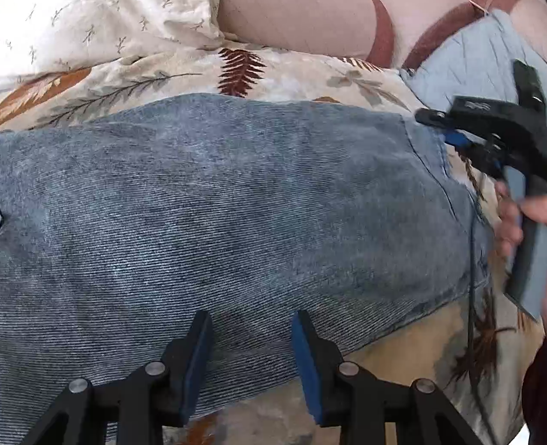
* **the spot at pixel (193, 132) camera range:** 16.2 centimetres
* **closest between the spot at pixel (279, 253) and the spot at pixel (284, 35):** the spot at pixel (279, 253)
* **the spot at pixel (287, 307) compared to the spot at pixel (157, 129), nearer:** the spot at pixel (287, 307)
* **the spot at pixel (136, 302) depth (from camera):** 11.0 centimetres
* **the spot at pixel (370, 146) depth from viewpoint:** 20.5 centimetres
